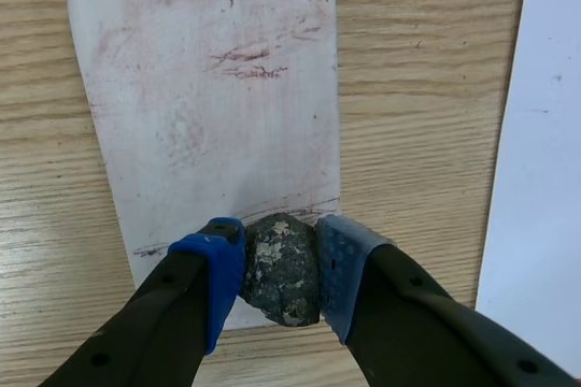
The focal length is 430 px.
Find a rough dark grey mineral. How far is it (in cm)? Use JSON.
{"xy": [281, 280], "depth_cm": 12.3}
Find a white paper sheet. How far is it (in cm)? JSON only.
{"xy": [529, 286], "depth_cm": 14.1}
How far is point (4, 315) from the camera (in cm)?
13.6
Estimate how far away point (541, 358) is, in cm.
7.3
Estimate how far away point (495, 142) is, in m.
0.120
